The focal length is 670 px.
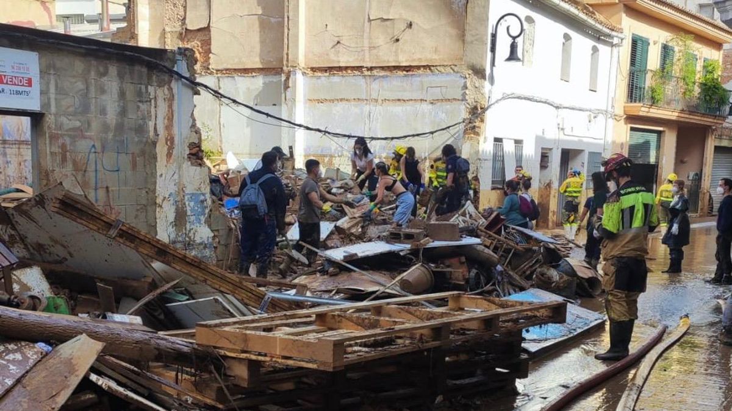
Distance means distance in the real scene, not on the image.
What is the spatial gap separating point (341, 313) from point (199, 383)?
1139mm

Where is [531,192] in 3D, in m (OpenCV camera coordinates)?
(4.64, -0.36, 18.81)

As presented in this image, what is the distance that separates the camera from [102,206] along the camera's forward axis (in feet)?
26.9

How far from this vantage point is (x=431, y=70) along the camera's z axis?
16.3 m

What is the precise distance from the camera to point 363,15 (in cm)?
1688

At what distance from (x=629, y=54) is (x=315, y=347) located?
21.9m

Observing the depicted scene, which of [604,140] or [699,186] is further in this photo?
[699,186]

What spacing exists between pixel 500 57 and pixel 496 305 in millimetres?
11748

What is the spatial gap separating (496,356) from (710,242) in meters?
14.6

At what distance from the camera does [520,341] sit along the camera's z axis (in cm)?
575

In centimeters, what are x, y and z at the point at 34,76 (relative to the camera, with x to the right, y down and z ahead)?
(-369, -144, 744)

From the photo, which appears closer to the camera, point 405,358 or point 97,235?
point 405,358

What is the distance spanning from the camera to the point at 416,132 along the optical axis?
1644 centimetres

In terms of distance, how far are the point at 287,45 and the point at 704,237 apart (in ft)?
42.3

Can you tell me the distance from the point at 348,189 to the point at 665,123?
53.1 ft

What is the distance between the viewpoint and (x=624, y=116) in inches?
909

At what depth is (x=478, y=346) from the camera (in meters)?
5.47

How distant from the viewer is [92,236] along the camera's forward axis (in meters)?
5.88

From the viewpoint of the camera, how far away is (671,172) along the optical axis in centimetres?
2602

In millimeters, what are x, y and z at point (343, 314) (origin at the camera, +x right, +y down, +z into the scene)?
(-165, 789, 4832)

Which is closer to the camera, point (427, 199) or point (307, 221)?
point (307, 221)

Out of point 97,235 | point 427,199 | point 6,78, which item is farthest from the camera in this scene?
point 427,199

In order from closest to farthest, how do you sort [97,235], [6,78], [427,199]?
[97,235], [6,78], [427,199]
